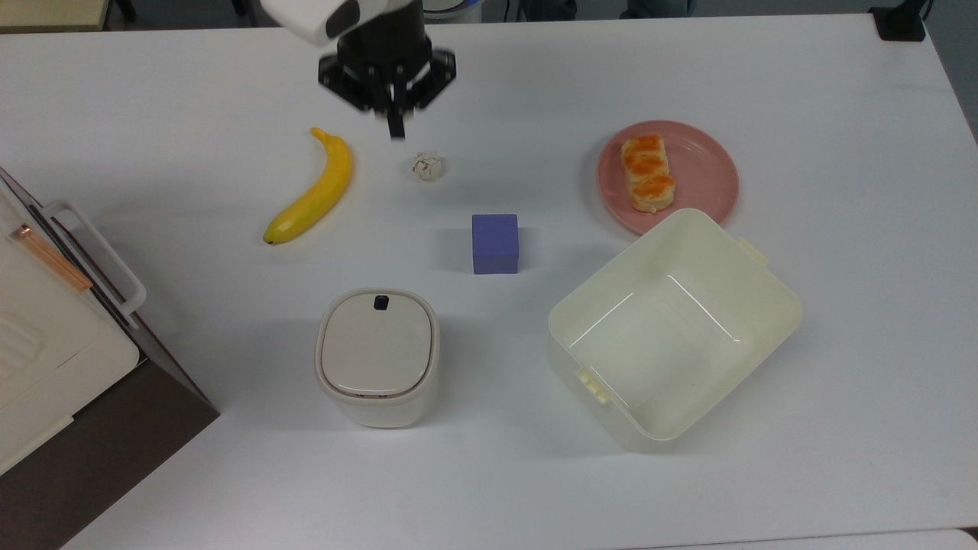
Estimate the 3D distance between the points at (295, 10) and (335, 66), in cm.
12.8
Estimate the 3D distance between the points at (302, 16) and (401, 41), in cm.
9.6
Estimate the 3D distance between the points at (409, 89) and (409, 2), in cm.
12.2
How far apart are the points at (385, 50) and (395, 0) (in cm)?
5.3
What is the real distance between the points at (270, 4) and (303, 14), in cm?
3.1
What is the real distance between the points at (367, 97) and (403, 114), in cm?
4.0
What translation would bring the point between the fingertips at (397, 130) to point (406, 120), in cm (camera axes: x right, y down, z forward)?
1.2, -0.5, -2.2
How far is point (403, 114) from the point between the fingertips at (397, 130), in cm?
3.2
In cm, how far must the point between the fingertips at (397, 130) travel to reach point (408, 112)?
3.7
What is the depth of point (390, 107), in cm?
66.7
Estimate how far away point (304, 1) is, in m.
0.48
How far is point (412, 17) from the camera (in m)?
0.55
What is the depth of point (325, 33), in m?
0.49
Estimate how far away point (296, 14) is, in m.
0.48
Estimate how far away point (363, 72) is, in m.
0.61
